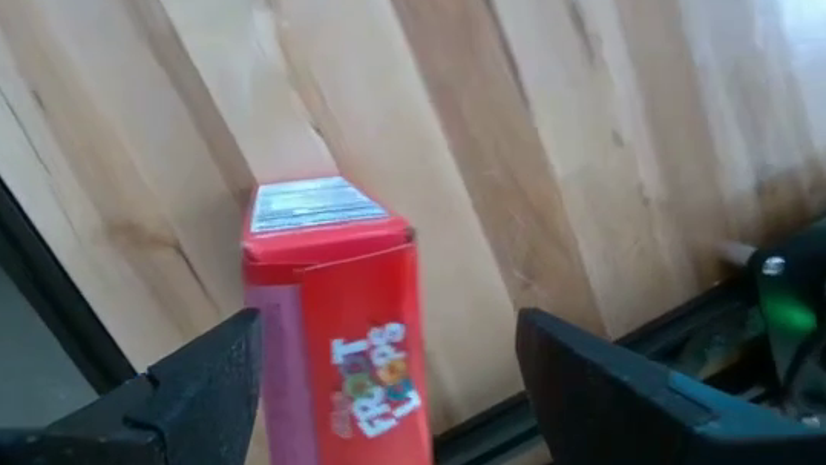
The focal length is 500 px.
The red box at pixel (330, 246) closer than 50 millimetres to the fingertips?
yes
